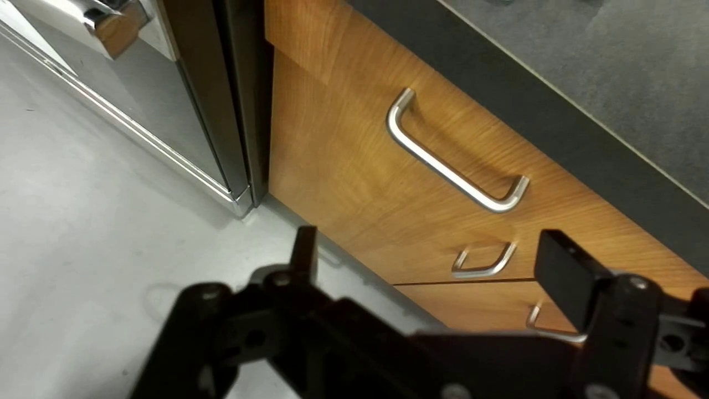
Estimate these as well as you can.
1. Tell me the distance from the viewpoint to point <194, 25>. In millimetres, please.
261 millimetres
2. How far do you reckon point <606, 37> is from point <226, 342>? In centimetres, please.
20.4 centimetres
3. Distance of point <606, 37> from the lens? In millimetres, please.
188 millimetres
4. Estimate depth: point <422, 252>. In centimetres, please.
56.7 centimetres
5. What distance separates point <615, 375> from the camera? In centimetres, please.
7.3 centimetres
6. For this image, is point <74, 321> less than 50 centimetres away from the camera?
no
